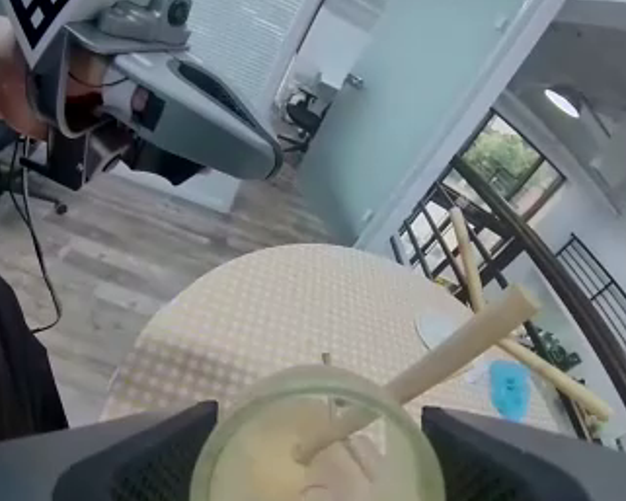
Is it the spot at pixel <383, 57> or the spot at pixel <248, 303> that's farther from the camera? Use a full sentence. Measured from the camera, the farther of the spot at pixel <383, 57> and the spot at pixel <248, 303> is the spot at pixel <383, 57>.
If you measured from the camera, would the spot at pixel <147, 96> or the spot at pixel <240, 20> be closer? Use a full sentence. Depth-wise, of the spot at pixel <147, 96> and the spot at pixel <240, 20>, the nearer is the spot at pixel <147, 96>.
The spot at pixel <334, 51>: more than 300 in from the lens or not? no
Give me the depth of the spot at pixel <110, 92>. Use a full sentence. The z-distance from the camera to the spot at pixel <110, 92> is 5.3 in.
